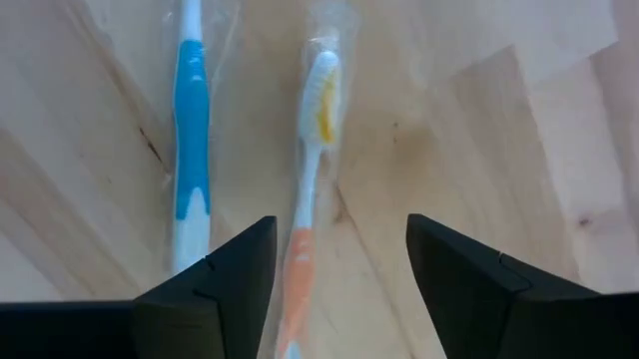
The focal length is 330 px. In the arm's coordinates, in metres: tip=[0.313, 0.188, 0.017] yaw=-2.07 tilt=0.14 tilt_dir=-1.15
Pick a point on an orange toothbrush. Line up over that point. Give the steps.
Orange toothbrush: at (304, 215)
Where the gripper would land: (338, 206)
Offset right in the image ≈ -0.014 m
Offset up in the image ≈ -0.003 m
Image right, in the arm's axes = (cos(yaw), sin(yaw)) = (cos(-2.07), sin(-2.07)) = (-0.479, -0.878)
Image up, in the arm's axes = (-sin(yaw), cos(yaw)) = (0.878, -0.479)
Move = offset right × image right + offset up × image up = -0.014 × (-0.479, -0.878) + (-0.003) × (0.878, -0.479) = (0.004, 0.014) m
New position = tip + move = (0.313, 0.188) + (0.004, 0.014) = (0.317, 0.202) m
Distance to move = √(0.004² + 0.014²) = 0.015 m
Lined up already (within 0.02 m)? 0.015 < 0.02, so yes
